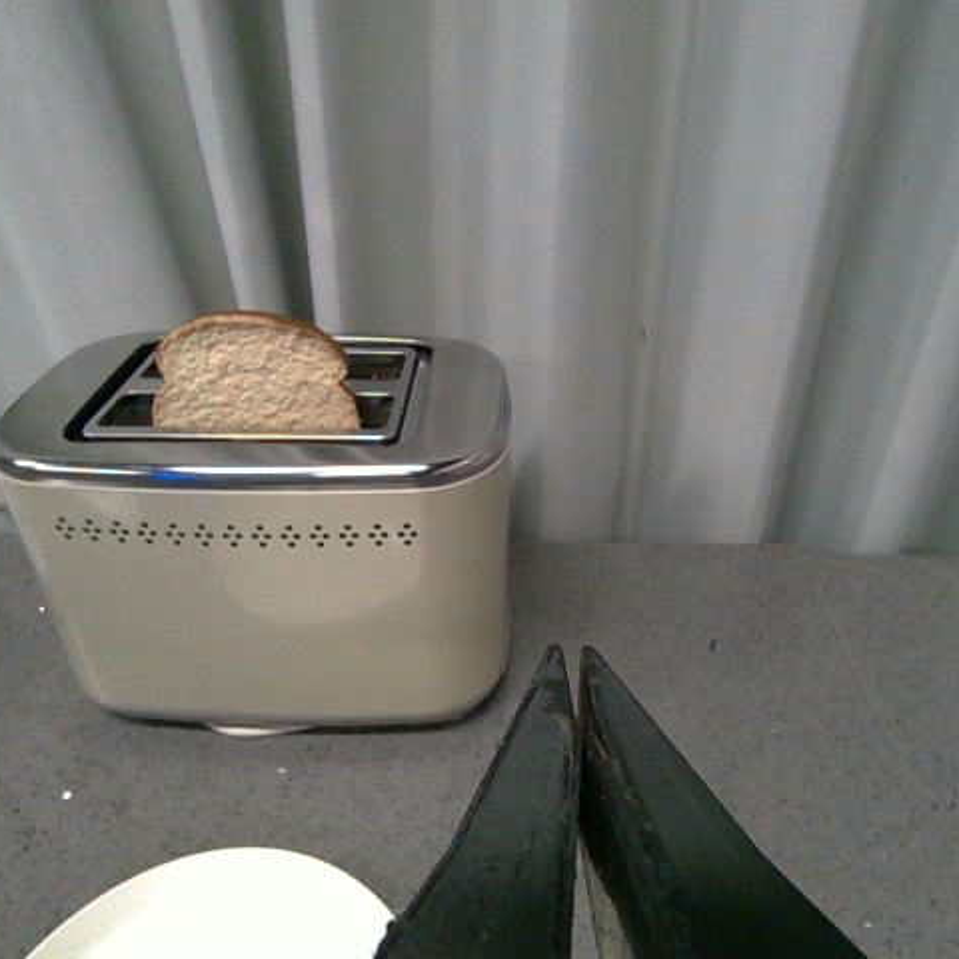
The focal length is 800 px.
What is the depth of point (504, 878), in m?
0.06
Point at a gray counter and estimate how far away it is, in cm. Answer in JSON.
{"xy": [882, 700], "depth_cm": 47.1}
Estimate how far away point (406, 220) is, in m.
0.53
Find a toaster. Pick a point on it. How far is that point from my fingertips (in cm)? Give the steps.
Where the fingertips would meet: pixel (547, 668), depth: about 10.0 cm
Toaster: pixel (264, 570), depth: about 37.4 cm
Forward = object depth - fingertip depth = 37.4 - 10.0 = 27.4 cm
Right of the fingertips: about -11.1 cm
Down from the fingertips: about 1.6 cm
Total distance = sqrt(forward^2 + right^2 + down^2) = sqrt(27.4^2 + (-11.1)^2 + 1.6^2) = 29.6 cm
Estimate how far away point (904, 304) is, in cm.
52.8
